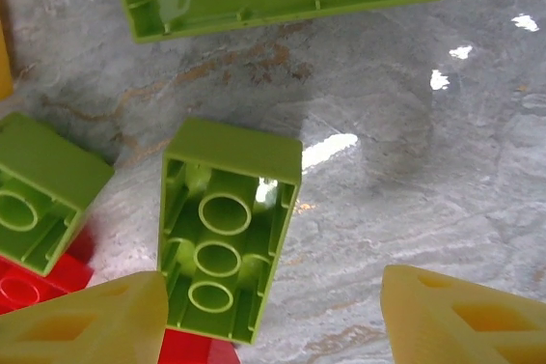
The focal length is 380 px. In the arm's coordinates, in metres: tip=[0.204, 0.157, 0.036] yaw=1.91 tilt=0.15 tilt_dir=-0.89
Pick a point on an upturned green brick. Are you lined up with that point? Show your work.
Upturned green brick: at (225, 240)
Going straight down, the gripper lands at: (277, 264)
Gap right in the picture ≈ -0.013 m
Gap up in the picture ≈ 0.008 m
Picture right, in the arm's axes = (cos(yaw), sin(yaw)) = (cos(1.91), sin(1.91)) = (-0.333, 0.943)
Picture up, in the arm's axes = (-sin(yaw), cos(yaw)) = (-0.943, -0.333)
Move = gap right · picture right + gap up · picture up = -0.013 · (-0.333, 0.943) + 0.008 · (-0.943, -0.333) = (-0.003, -0.015) m
Target = tip + move = (0.204, 0.157) + (-0.003, -0.015) = (0.201, 0.142) m
Length of the move = √((-0.003)² + (-0.015)²) = 0.015 m
Lined up (within 0.02 m)? 0.015 < 0.02, so yes
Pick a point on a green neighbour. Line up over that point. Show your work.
Green neighbour: at (28, 187)
Going straight down, the gripper lands at: (277, 264)
Gap right in the picture ≈ -0.065 m
Gap up in the picture ≈ 0.021 m
Picture right, in the arm's axes = (cos(yaw), sin(yaw)) = (cos(1.91), sin(1.91)) = (-0.333, 0.943)
Picture up, in the arm's axes = (-sin(yaw), cos(yaw)) = (-0.943, -0.333)
Move = gap right · picture right + gap up · picture up = -0.065 · (-0.333, 0.943) + 0.021 · (-0.943, -0.333) = (0.002, -0.068) m
Target = tip + move = (0.204, 0.157) + (0.002, -0.068) = (0.206, 0.089) m
Length of the move = √(0.002² + (-0.068)²) = 0.068 m
Lined up already (within 0.02 m)? 0.068 ≥ 0.02, so no
